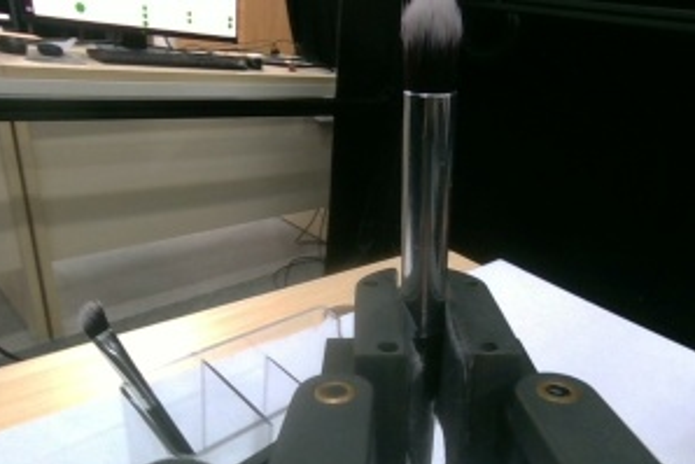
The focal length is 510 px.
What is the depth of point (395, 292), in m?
0.096
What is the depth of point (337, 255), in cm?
156.5
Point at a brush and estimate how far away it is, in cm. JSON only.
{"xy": [94, 325], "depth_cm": 21.5}
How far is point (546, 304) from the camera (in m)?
0.580
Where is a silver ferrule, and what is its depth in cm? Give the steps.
Pixel: (427, 108)
Edges: (421, 336), (429, 94)
Apparent size = √((429 - 421)² + (336 - 94)²) = 242 px
Real size ≈ 4.1 cm
Depth = focal length · real size / apparent size = 510 · 4.1 / 242 = 8.6 cm
